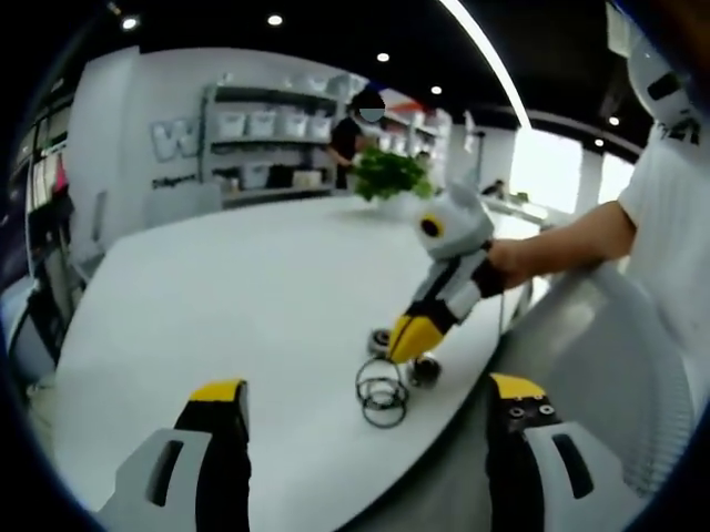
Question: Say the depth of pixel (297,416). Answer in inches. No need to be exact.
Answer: ~8 in

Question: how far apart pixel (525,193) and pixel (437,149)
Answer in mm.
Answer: ~1815 mm

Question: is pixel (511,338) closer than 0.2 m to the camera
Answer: No

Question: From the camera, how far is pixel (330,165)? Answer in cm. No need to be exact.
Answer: ~277 cm

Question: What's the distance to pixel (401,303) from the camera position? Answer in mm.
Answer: ~397 mm

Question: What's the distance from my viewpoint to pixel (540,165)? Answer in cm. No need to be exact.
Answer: ~330 cm

